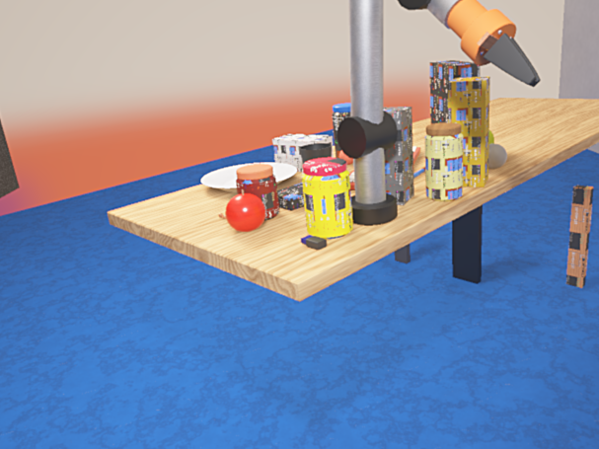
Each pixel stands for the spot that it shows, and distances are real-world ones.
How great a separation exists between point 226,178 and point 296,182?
7.19 inches

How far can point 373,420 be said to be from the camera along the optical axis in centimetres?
180.7

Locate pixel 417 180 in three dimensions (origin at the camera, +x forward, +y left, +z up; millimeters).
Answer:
(1162, -259, 97)

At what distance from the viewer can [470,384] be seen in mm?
1932

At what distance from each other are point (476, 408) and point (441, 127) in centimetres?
121.4

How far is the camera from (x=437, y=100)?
4.073 ft

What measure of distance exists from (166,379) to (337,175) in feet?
5.26

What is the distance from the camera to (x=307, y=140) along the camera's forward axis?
1293mm

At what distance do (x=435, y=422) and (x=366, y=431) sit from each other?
0.759ft

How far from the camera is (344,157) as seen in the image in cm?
133.1

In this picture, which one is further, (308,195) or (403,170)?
(403,170)

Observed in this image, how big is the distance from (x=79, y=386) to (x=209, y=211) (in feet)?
4.80

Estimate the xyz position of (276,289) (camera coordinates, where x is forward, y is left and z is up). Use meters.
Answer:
(0.777, 0.032, -0.094)

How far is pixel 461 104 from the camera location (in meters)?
1.03

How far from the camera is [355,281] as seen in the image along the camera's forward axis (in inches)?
111.08

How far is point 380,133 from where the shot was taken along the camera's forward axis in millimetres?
879

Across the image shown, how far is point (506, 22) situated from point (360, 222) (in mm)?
390

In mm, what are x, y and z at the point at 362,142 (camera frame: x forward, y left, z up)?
(869, -103, 133)

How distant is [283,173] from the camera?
4.228 feet
